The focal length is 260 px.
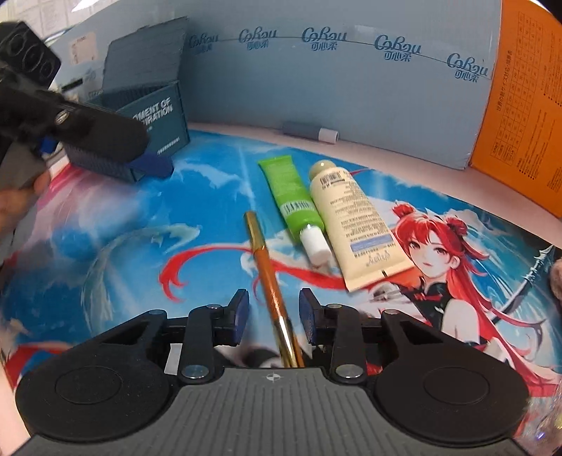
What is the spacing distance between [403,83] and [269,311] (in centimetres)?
28.3

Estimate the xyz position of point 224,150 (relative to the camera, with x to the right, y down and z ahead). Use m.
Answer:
(-0.059, -0.105, 0.318)

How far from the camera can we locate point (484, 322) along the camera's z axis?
13.6 cm

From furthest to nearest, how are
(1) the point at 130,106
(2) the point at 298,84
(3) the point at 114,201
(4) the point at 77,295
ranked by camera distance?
1. (2) the point at 298,84
2. (3) the point at 114,201
3. (1) the point at 130,106
4. (4) the point at 77,295

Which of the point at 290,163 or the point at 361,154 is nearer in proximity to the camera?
the point at 290,163

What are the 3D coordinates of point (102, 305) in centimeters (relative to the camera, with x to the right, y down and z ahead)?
(-12.9, 5.5, 16.5)

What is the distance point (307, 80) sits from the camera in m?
0.288

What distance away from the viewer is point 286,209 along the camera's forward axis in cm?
20.7

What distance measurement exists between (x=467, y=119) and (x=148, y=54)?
1.430 feet

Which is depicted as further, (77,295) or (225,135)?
(225,135)

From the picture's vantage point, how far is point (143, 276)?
18.4cm

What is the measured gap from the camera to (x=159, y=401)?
4.3cm

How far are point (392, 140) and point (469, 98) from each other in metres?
0.122

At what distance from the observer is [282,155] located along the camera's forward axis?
28.9 cm

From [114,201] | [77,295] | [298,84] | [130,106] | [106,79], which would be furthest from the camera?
[106,79]

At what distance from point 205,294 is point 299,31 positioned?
302 millimetres

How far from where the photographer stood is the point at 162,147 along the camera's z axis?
300mm

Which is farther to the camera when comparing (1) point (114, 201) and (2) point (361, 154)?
(2) point (361, 154)

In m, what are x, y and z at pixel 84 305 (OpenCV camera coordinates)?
(-0.147, 0.057, 0.163)

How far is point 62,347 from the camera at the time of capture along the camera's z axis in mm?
135

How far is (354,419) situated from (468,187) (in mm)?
325

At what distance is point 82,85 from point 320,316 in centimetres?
68.6

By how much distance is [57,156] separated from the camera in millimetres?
400
